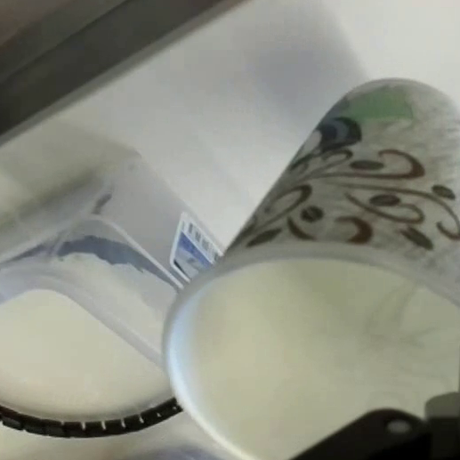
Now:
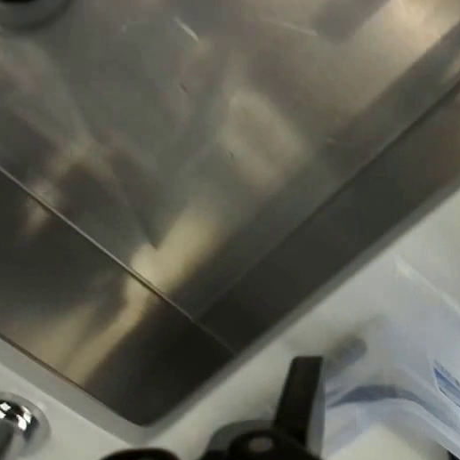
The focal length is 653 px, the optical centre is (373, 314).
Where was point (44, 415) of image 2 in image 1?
out of view
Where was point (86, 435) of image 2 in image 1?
out of view
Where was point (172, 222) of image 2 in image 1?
out of view
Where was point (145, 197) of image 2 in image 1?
out of view
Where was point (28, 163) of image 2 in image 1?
out of view
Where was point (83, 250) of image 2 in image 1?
out of view
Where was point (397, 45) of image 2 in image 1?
out of view
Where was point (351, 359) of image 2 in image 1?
[86, 202]
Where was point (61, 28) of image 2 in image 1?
out of view
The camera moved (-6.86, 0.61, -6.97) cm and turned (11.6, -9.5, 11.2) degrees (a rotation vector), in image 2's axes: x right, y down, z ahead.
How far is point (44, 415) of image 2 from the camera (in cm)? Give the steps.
Same point in image 1: out of view, so can't triangulate
Estimated depth ≈ 44.8 cm
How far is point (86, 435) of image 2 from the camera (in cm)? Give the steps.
Same point in image 1: out of view, so can't triangulate
Estimated depth ≈ 45.8 cm
